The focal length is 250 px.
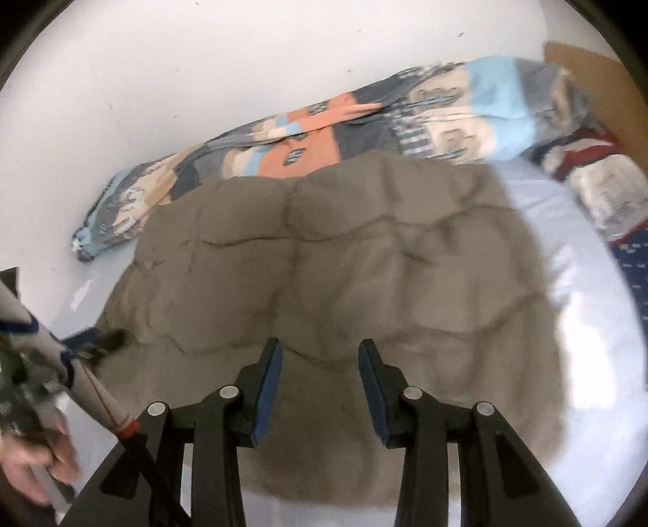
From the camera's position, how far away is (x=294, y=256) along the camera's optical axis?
0.640 feet

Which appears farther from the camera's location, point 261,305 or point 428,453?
point 261,305

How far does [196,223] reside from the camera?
0.22 metres

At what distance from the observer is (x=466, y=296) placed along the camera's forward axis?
143 mm

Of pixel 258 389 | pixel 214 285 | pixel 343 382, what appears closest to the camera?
pixel 258 389

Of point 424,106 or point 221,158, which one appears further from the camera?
point 221,158

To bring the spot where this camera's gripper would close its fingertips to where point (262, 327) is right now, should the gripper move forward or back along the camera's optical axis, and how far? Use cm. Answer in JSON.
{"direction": "forward", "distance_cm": 3.8}

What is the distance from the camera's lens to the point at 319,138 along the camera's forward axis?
0.43 metres

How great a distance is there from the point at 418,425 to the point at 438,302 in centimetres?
10.1

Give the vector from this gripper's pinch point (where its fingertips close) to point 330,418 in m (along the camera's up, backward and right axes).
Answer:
(-0.044, 0.002, 0.005)

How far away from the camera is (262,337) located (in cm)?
16.3

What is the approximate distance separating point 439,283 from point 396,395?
0.10 metres

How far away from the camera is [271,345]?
0.11 metres

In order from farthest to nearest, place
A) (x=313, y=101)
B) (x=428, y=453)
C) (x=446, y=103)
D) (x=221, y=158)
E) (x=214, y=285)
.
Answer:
(x=313, y=101)
(x=221, y=158)
(x=446, y=103)
(x=214, y=285)
(x=428, y=453)

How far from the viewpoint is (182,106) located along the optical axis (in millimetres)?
725

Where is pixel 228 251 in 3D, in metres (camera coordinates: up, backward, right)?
(0.024, -0.202, -0.079)

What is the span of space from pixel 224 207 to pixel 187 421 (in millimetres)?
208

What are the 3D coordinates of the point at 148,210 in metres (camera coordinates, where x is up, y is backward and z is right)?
(0.191, -0.549, -0.477)

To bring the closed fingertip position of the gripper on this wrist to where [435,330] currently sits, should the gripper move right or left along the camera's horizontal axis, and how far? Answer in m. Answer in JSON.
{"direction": "right", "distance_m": 0.070}

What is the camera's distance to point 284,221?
216mm

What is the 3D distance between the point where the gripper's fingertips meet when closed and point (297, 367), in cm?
3.1

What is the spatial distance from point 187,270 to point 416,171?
0.736ft

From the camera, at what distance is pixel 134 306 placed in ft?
0.73

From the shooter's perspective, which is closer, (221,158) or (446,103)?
(446,103)

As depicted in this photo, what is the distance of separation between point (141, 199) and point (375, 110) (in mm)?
679

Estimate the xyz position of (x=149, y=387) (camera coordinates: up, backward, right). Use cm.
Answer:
(-9.2, -16.1, -14.6)

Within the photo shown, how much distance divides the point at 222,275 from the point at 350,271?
0.331ft
